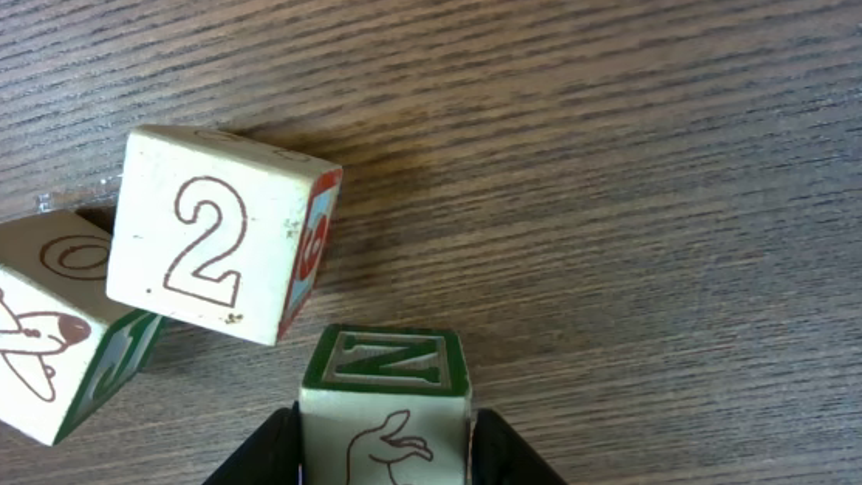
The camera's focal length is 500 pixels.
How much should the claw move across and up or down to aim at the airplane cube at pixel (28,343)? I need it in cm. A rough figure will do.
Answer: Translate 6 cm to the left and 2 cm up.
left or right of the gripper, the cream picture cube at pixel (228,197)?
Answer: left
Identify whether the end effector should move up or down in the wrist image to point at the cream picture cube at pixel (228,197).
Answer: I'd say up.
